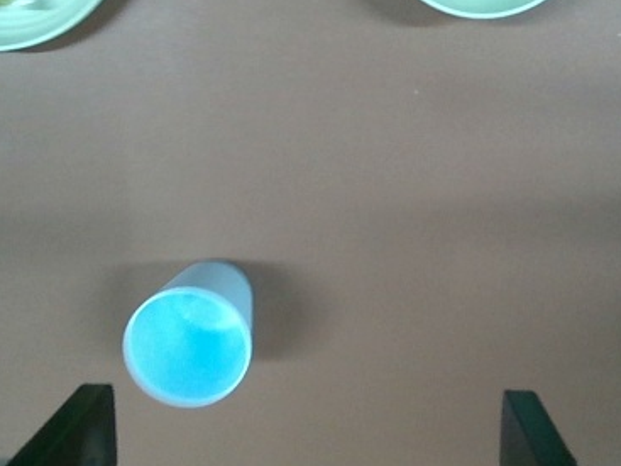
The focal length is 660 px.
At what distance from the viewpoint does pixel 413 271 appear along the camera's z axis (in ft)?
1.58

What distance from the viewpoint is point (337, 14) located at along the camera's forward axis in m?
0.43

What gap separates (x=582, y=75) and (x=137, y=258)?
1.120 ft

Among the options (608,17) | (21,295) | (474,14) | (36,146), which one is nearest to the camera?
(474,14)

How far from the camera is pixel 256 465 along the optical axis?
535 mm

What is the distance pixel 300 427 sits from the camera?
1.715ft

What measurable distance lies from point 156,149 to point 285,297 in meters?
0.14

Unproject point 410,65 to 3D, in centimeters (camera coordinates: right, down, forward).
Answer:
(6.8, -11.5, 43.8)

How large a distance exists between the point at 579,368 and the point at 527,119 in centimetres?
19.7

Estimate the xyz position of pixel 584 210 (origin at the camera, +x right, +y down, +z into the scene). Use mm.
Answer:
(197, -16, 460)

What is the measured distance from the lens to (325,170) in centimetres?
46.2

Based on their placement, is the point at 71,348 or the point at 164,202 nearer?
the point at 164,202

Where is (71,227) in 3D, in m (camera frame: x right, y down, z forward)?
(-0.172, -0.005, 0.485)

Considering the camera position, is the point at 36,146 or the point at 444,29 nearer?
the point at 444,29

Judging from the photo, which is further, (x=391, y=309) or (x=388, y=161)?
(x=391, y=309)

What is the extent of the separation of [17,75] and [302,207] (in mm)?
216

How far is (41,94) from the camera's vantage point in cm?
45.7

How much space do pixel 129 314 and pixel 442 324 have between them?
0.23m

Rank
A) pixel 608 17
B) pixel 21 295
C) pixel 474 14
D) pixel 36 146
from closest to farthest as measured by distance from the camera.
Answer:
pixel 474 14, pixel 608 17, pixel 36 146, pixel 21 295

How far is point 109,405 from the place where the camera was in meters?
0.16

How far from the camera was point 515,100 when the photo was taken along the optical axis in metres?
0.44

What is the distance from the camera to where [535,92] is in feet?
1.44

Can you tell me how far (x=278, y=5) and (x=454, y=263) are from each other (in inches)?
8.67
